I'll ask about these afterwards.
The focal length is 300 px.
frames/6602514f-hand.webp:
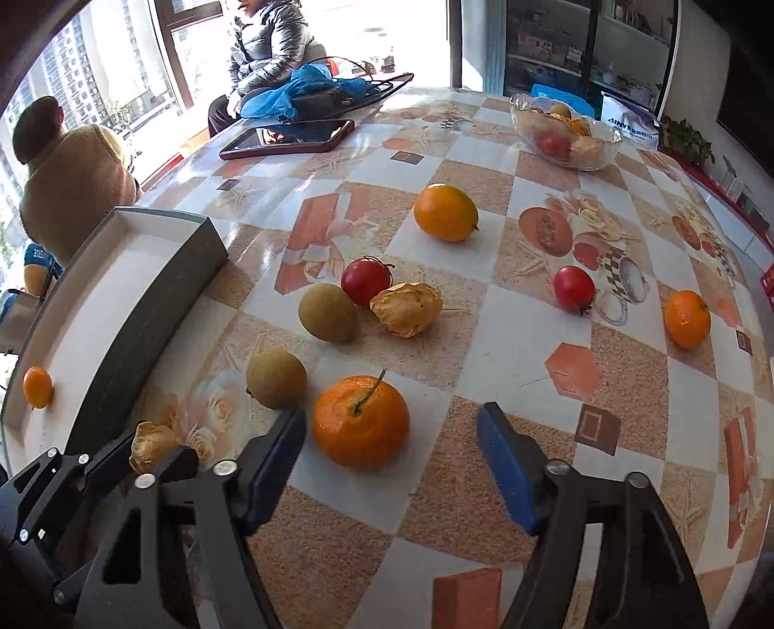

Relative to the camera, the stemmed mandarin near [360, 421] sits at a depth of 9 centimetres.
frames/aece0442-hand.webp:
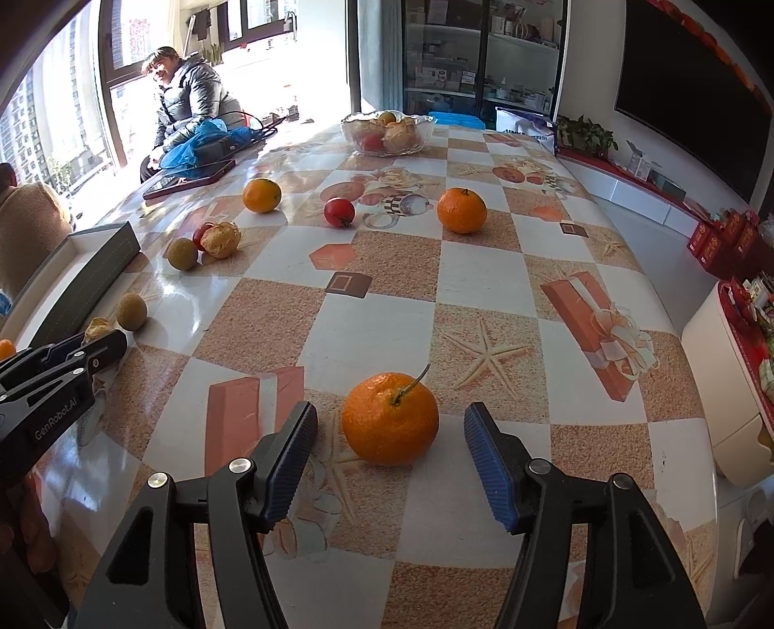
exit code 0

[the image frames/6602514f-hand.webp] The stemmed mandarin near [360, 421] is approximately 4 centimetres in width.
